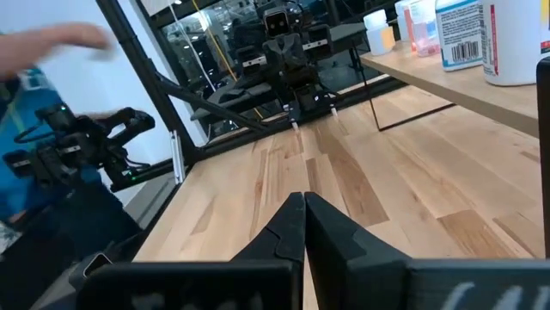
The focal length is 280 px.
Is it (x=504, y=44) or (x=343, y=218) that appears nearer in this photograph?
(x=343, y=218)

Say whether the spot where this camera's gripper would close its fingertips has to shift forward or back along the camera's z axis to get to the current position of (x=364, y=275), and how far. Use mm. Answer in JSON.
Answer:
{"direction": "back", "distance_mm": 60}

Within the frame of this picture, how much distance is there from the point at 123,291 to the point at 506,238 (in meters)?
0.313

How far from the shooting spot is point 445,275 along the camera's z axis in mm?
34

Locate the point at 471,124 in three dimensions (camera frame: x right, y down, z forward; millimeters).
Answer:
(299, -49, 430)

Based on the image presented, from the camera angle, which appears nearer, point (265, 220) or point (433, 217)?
point (433, 217)

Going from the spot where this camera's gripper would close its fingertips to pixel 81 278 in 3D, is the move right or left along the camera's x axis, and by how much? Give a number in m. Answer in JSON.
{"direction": "left", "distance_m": 0.276}

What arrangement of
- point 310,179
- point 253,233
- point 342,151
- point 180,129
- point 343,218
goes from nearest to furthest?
point 343,218, point 253,233, point 310,179, point 342,151, point 180,129

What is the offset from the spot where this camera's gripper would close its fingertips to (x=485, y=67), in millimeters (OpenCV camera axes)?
(137, -82, 89)

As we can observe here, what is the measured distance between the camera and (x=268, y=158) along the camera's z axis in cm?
61.4

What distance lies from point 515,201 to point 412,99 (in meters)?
0.370

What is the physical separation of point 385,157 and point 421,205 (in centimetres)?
13.3

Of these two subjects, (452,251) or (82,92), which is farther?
(82,92)

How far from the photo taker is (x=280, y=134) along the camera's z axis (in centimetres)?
72.6

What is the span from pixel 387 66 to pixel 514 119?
8.65 inches

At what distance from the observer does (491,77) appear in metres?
0.193

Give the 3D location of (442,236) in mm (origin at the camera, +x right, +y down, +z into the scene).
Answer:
(161, 80, 274)

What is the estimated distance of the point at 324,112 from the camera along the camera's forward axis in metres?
0.723

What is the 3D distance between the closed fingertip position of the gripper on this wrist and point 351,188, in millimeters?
313

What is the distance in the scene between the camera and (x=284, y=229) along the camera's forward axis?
7.3 cm

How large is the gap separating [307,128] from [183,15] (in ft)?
11.399

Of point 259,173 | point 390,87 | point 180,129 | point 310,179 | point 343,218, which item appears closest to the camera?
point 343,218

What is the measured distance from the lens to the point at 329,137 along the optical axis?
594 millimetres

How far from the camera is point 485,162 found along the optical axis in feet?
1.131

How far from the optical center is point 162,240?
1.553 feet

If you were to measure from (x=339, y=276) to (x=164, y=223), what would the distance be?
1.740 ft

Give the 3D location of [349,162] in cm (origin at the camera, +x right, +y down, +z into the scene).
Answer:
(11.8, 1.1, 47.3)
